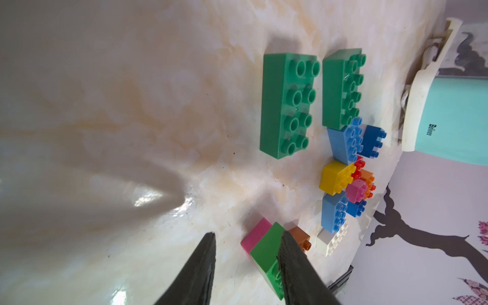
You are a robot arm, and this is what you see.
Q1. What's the approach-axis offset to the pink brick from the fingertips?
A1. 3.9 cm

Q2. How far left/right must the TCP travel to sit in line with the pink brick?
A2. 0.8 cm to the right

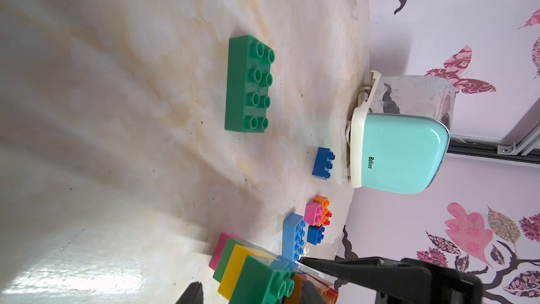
Q3. What's the approach-axis offset to the green end brick near [259, 295] from the fingertips?
A3. 1.0 cm

Q4. How far left/right must the TCP travel to sit in line with the green end brick near [259, 295]?
A4. 0.6 cm to the right

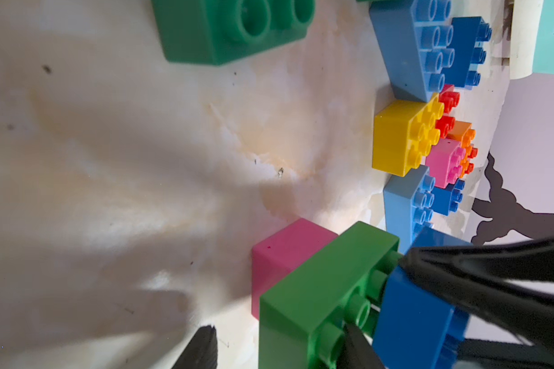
Q5. What's the approach-axis offset to the green brick near [309, 283] from the fingertips?
A5. 0.7 cm

Q6. How far left/right must the TCP travel to sit in line with the pink brick near [283, 250]?
A6. 0.4 cm to the right

